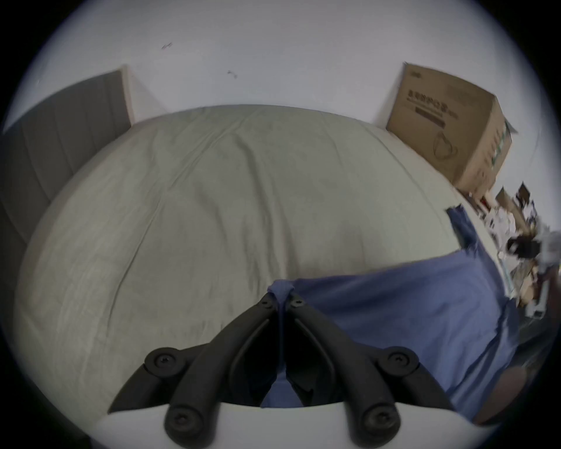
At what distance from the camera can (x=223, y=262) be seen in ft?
0.471

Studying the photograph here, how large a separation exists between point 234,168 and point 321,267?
195 millimetres

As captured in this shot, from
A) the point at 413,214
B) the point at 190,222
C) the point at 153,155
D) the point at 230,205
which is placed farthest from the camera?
the point at 153,155

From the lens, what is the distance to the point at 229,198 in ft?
0.653

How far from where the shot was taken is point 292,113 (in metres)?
0.581

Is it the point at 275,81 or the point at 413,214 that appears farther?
the point at 275,81

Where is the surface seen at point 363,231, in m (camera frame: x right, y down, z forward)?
(0.101, 0.008, 0.188)

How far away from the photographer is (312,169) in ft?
0.882

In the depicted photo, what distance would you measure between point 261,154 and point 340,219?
0.188 metres

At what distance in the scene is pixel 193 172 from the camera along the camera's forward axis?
0.767ft

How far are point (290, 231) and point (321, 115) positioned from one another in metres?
0.735

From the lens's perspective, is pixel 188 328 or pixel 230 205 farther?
pixel 230 205

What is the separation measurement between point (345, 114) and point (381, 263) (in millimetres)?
933

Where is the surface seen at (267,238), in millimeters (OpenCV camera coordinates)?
(-14, 14, 166)

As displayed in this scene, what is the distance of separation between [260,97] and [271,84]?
85mm

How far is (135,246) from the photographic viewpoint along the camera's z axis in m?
0.137

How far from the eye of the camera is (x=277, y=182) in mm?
231

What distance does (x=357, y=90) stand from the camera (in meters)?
0.648

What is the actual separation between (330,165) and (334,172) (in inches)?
1.16

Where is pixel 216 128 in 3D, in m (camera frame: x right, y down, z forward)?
(-0.177, -0.269, 0.389)

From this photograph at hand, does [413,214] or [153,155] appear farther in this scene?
[153,155]

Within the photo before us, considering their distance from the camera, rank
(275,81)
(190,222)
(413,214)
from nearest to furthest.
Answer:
(190,222) < (413,214) < (275,81)

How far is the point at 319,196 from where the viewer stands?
22.1 centimetres
